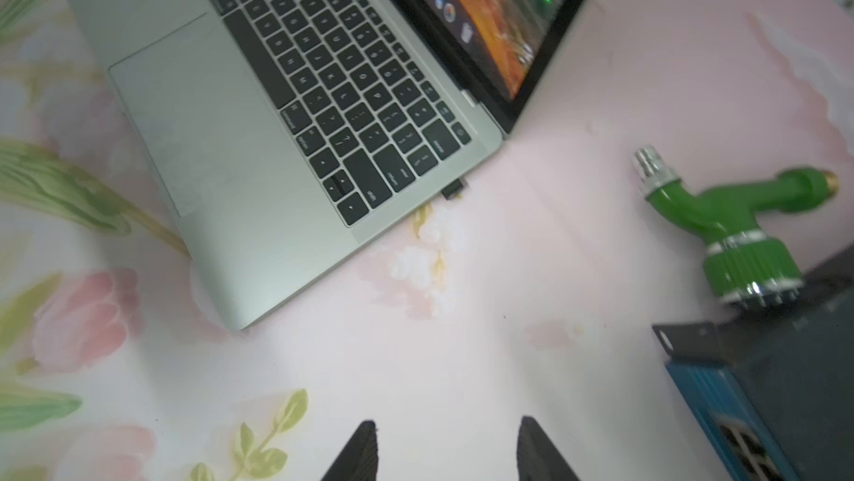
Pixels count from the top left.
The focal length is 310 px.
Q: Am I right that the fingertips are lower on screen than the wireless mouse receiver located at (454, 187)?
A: Yes.
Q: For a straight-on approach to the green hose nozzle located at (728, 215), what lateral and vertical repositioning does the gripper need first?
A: Right 16.4 centimetres and up 2.6 centimetres.
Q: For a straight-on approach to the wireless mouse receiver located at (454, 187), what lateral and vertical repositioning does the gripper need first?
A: Right 0.5 centimetres and up 3.3 centimetres.
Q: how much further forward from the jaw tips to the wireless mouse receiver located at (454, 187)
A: 14.4 centimetres.
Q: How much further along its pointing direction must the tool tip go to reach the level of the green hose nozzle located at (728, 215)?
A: 11.2 centimetres.
